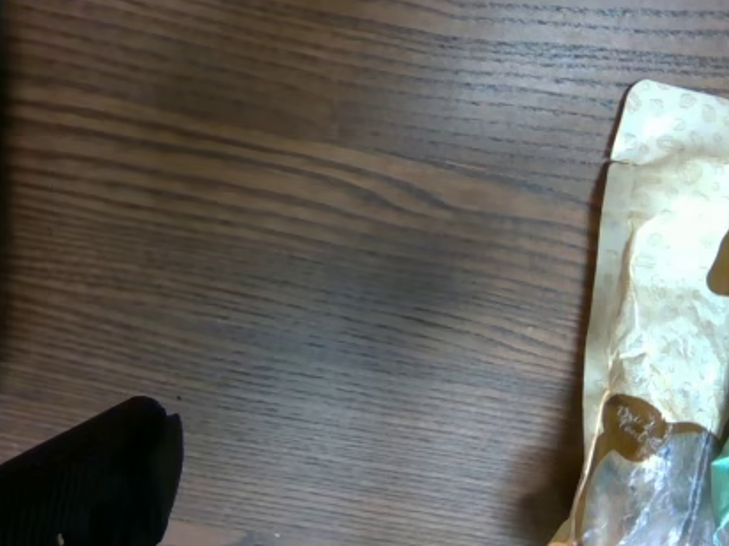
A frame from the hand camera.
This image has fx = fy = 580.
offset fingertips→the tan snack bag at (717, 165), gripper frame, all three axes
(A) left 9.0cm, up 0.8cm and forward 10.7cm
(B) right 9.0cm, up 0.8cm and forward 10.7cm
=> B
